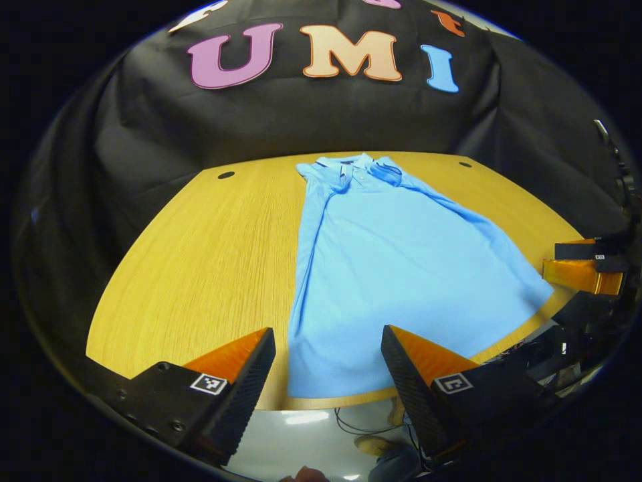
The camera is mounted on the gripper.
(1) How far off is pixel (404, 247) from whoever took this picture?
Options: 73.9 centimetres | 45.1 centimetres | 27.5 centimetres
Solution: 27.5 centimetres
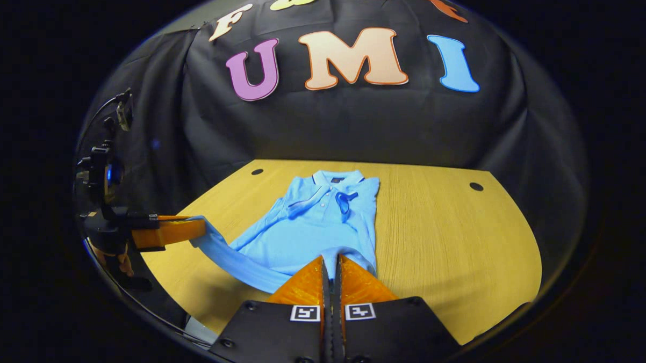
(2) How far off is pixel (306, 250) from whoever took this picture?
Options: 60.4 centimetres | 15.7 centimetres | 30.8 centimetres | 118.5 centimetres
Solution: 30.8 centimetres
